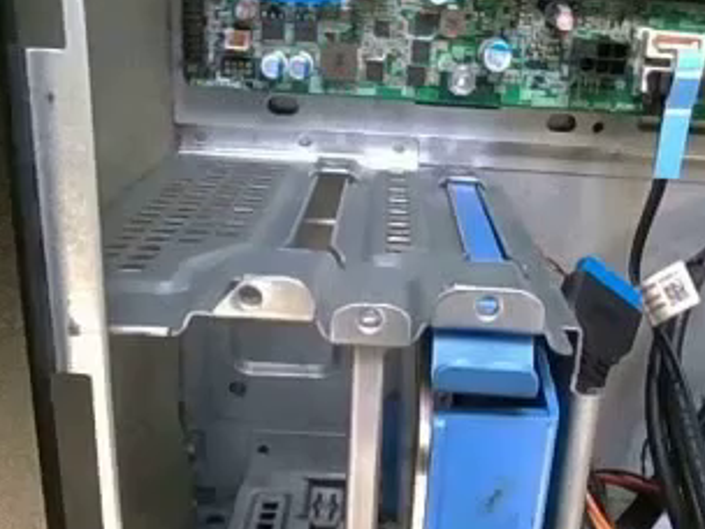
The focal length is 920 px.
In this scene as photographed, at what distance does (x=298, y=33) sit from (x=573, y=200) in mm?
100

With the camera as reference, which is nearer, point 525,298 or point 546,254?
point 525,298

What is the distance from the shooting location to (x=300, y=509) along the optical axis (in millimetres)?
305

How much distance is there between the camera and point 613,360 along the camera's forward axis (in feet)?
0.79

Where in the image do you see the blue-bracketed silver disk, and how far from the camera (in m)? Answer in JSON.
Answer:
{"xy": [488, 446], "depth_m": 0.149}

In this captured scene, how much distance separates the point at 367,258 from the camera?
173 mm

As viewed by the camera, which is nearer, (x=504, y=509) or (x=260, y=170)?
(x=504, y=509)

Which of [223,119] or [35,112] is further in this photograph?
[223,119]

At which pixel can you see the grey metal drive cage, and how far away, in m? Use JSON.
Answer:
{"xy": [260, 295], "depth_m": 0.144}

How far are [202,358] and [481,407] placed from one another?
0.18m

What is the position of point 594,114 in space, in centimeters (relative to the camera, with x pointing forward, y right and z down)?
(28.3, 7.4, -4.5)

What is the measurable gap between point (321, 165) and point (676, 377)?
125 mm

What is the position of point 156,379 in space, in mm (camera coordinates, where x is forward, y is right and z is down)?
(265, -56, 33)

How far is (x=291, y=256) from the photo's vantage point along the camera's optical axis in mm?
168

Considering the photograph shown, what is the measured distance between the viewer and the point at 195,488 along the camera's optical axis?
319 millimetres

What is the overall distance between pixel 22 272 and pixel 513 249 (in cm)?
9.3

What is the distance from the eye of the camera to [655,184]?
26.4 centimetres

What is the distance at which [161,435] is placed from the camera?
10.44 inches

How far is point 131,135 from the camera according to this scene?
23.5 centimetres
